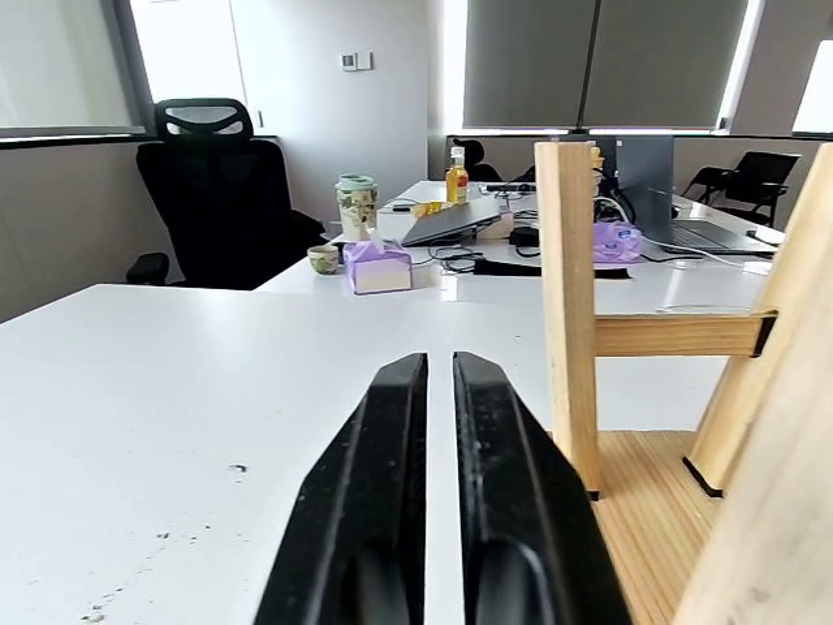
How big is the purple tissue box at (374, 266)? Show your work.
Physical size ≈ 10.2 cm
Endpoints: (346, 269), (410, 263)
Size in the image = √((410 - 346)² + (269 - 263)²) = 64 px
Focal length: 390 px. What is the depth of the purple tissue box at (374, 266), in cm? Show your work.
Depth = focal length × physical size / size in the image = 390 × 10.2 / 64 = 62.2 cm
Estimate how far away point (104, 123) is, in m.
1.40
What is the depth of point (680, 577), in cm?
21.4
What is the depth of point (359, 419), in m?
0.07
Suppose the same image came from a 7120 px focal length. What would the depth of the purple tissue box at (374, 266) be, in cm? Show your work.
Depth = focal length × physical size / size in the image = 7120 × 10.2 / 64 = 1134.8 cm
